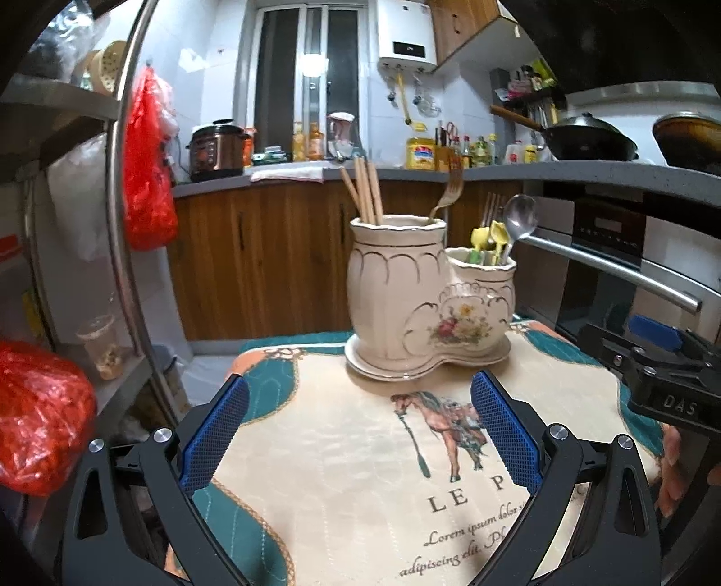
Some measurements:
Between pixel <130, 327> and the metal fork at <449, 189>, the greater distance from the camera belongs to pixel <130, 327>.
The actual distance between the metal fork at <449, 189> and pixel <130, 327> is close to 19.7 inches.
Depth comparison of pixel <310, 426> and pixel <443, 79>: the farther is pixel <443, 79>.
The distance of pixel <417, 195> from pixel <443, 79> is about 40.5 inches.
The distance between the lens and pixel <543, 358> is 11.0 inches.
